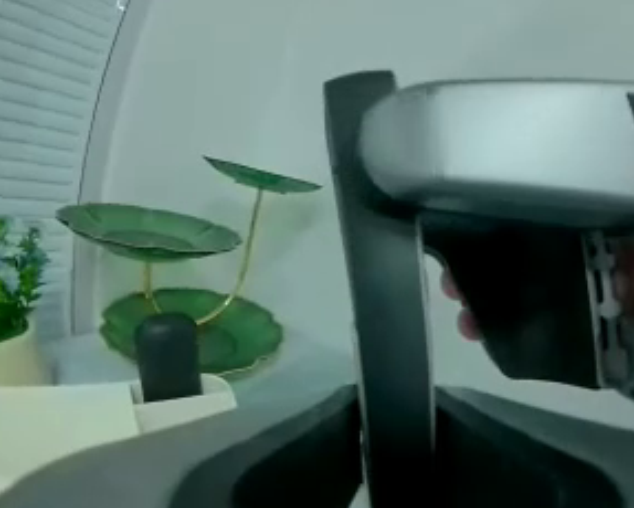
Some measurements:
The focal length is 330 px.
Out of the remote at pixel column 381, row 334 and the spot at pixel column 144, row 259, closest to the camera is the remote at pixel column 381, row 334.
